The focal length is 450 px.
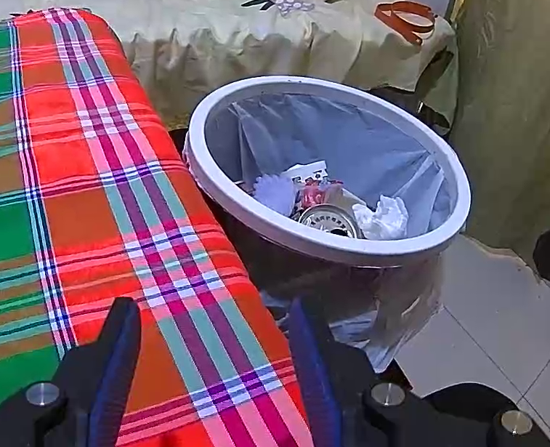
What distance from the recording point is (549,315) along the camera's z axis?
1.001 meters

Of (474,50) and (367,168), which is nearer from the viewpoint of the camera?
(367,168)

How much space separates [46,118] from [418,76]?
0.929 metres

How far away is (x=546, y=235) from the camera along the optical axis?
0.447 ft

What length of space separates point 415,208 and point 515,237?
843 mm

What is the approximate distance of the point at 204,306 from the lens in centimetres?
22.6

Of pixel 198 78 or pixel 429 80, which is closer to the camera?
pixel 198 78

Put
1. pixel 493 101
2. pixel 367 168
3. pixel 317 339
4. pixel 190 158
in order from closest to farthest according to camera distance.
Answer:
1. pixel 317 339
2. pixel 190 158
3. pixel 367 168
4. pixel 493 101

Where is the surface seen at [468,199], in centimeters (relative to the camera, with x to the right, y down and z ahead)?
(15.8, -1.7, 34.0)

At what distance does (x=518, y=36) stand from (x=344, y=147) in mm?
734

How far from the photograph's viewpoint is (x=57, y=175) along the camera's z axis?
0.881ft

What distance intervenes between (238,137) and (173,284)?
22.9cm

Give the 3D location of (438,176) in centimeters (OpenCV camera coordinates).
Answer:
(15.2, -4.1, 39.4)

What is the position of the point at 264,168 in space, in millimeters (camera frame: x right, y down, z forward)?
(-11, -57, 467)

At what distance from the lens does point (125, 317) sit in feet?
0.345

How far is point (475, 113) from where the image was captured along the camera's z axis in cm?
103.9

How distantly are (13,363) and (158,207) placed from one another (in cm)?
13.1

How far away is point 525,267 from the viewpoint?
1.111 meters

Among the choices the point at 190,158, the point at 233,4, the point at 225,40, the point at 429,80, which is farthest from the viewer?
the point at 429,80

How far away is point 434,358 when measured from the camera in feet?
2.824

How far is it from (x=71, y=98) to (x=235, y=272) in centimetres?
21.5

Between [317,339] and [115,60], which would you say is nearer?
[317,339]

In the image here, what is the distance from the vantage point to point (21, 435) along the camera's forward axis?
0.062 meters
